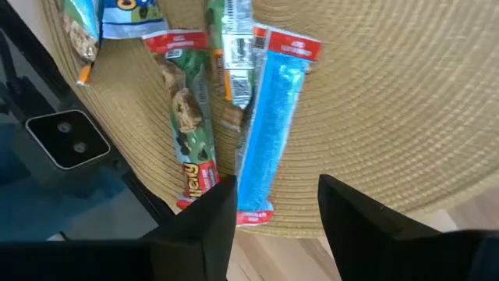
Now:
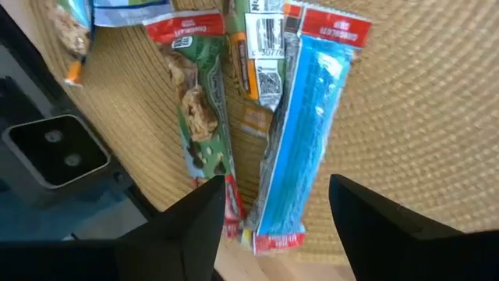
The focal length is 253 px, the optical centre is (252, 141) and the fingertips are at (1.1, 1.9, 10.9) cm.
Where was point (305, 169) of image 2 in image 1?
[269, 157]
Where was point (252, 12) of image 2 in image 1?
[227, 33]
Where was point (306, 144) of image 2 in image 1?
[270, 136]
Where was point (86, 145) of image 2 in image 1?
[91, 135]
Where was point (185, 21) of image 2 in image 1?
[176, 36]
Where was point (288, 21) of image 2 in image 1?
[257, 40]
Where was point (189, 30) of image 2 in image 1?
[180, 43]
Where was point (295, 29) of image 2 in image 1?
[262, 46]
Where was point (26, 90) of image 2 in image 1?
[38, 88]
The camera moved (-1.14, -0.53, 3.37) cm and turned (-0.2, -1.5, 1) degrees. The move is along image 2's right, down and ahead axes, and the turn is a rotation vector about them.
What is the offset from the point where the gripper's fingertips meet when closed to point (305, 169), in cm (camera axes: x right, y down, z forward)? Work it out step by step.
In image 1: (269, 157)
Lens distortion: small
Without the rotation = (269, 157) rotated by (0.2, 1.5, -1) degrees = (276, 156)
Disparity in x = 276 − 305 = -29 px
Pixels from centre = 276 − 252 = 24 px
Depth = (focal length × move right − pixels from centre × move ahead) / disparity = (253 × (-1.14) − 24 × 3.37) / (-29) = (-288.42 − 80.88) / (-29) = -369.3 / (-29) = 12.7 cm
Right of the camera = (x − centre x) × depth / focal length = (305 − 252) × 12.7 / 253 = 2.7 cm
Down from the camera = (y − centre y) × depth / focal length = (169 − 141) × 12.7 / 253 = 1.4 cm
Offset = (right, down, depth) − fingertips = (2.7, 1.4, 12.7) − (1.1, 1.9, 10.9) = (1.6, -0.5, 1.8) cm
Between the fingers? no
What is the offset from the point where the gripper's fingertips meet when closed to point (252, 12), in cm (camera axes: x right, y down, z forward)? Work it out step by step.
In image 1: (227, 33)
Lens distortion: small
Without the rotation = (227, 33) rotated by (0.2, 1.5, -1) degrees = (232, 33)
Disparity in y = 33 − 12 = 21 px
Pixels from centre = 33 − 141 = -108 px
Depth = (focal length × move down − pixels from centre × move ahead) / disparity = (253 × (-0.53) − (-108) × 3.37) / 21 = (-134.09 − (-363.96)) / 21 = 229.87 / 21 = 10.9 cm
Right of the camera = (x − centre x) × depth / focal length = (252 − 252) × 10.9 / 253 = 0.0 cm
Down from the camera = (y − centre y) × depth / focal length = (12 − 141) × 10.9 / 253 = -5.6 cm
Offset = (right, down, depth) − fingertips = (0.0, -5.6, 10.9) − (1.1, 1.9, 10.9) = (-1.1, -7.5, 0.0) cm
Between the fingers? no
